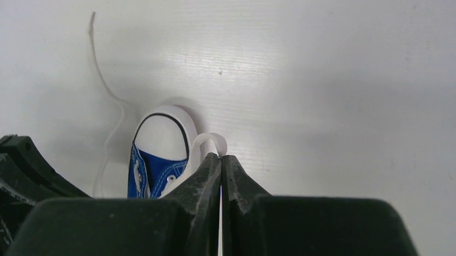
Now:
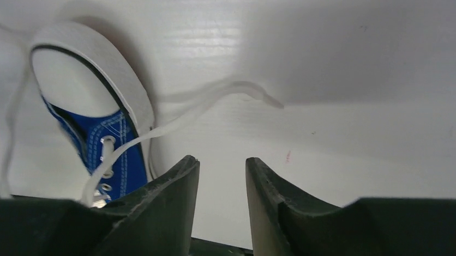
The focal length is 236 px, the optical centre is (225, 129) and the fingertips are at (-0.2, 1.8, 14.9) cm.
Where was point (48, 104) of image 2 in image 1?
[136, 148]
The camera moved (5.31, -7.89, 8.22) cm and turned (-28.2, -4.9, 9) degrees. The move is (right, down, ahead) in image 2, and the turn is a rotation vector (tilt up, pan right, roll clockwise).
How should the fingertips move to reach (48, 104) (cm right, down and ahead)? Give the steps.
In image 1: (136, 148)
Lens distortion: small
Without the rotation = (136, 148) rotated by (28.2, 4.9, -9) degrees = (148, 41)
Parallax in x = 148 − 48 = 100 px
Pixels from centre = 148 − 225 = -77 px
Depth = (focal length × move right − pixels from centre × move ahead) / parallax = (236 × 5.31 − (-77) × 8.22) / 100 = (1253.16 − (-632.94)) / 100 = 1886.1 / 100 = 18.9 cm
Right of the camera ≈ -14.4 cm
Down from the camera ≈ -2.0 cm
From the fingertips = (right, down, depth) − fingertips = (-14.4, -2.0, 18.9) − (-0.2, 1.8, 14.9) = (-14.2, -3.8, 4.0) cm
Between the fingers? no
